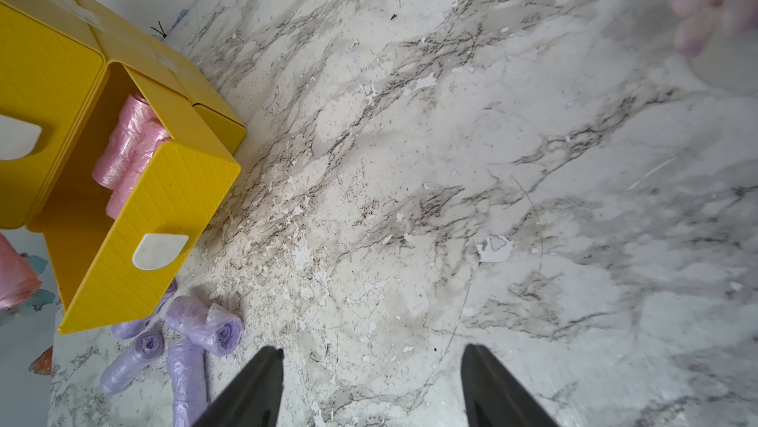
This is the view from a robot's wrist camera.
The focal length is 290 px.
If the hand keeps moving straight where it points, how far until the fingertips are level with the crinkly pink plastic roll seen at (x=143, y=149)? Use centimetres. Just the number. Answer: 19.8
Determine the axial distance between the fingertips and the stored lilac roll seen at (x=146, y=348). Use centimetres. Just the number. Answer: 18.6
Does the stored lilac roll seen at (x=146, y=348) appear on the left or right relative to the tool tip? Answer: left
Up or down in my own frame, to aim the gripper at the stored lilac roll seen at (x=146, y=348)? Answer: down
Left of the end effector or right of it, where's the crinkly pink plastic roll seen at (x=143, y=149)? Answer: left
